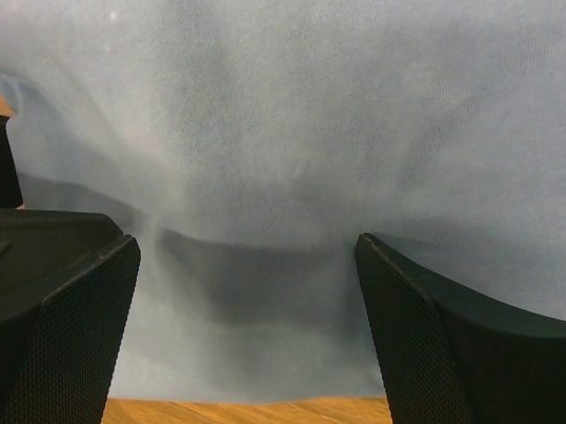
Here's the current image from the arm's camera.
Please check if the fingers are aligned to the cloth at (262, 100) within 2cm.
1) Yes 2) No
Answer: 2
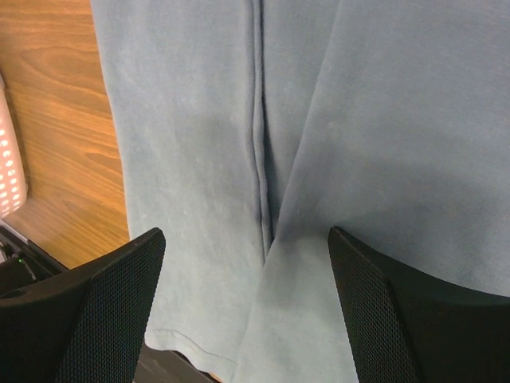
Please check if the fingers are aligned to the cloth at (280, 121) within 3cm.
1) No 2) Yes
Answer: 1
